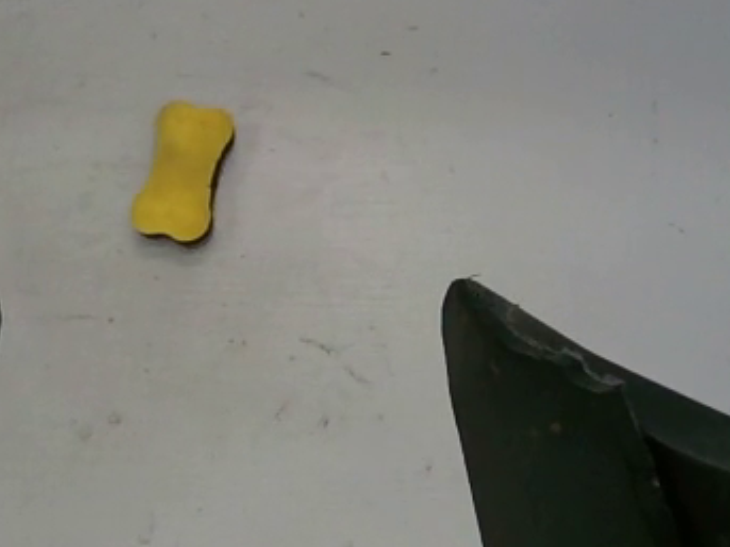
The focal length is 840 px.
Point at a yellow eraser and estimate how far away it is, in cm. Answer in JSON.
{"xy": [184, 169], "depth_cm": 41.8}
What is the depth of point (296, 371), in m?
0.403
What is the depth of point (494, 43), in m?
0.453
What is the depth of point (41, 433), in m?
0.399
